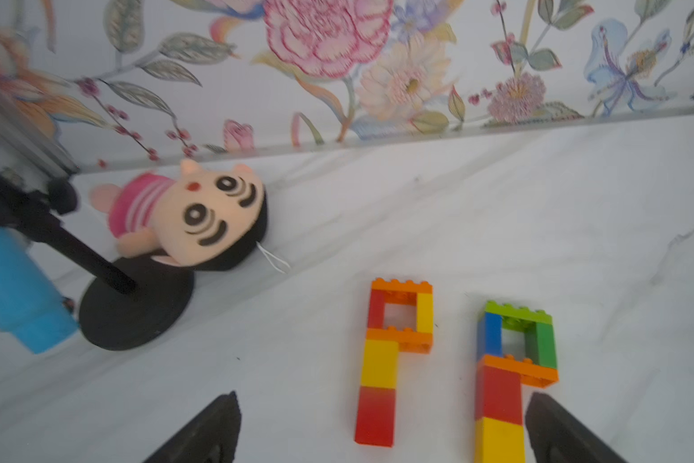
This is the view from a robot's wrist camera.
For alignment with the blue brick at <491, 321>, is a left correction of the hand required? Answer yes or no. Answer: No
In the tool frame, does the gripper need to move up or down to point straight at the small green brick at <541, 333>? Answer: Down
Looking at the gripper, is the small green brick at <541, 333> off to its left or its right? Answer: Right
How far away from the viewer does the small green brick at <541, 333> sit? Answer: About 288 mm
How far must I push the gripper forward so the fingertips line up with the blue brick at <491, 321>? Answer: About 164 mm
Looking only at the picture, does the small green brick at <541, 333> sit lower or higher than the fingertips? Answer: Higher
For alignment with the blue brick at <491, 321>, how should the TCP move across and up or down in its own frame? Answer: Right by 103 mm, down by 108 mm
